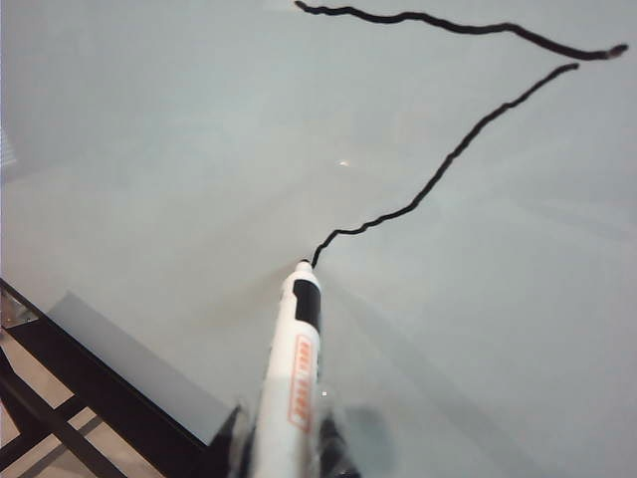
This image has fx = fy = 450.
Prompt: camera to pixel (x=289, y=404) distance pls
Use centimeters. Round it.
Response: 10 cm

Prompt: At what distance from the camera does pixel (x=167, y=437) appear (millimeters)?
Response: 392 mm

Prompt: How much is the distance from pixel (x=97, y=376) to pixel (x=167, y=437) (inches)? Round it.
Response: 4 in

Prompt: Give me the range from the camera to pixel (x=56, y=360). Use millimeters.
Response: 452 mm

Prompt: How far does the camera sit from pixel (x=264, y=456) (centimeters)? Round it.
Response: 8 cm

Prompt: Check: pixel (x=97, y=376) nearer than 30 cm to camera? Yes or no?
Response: no

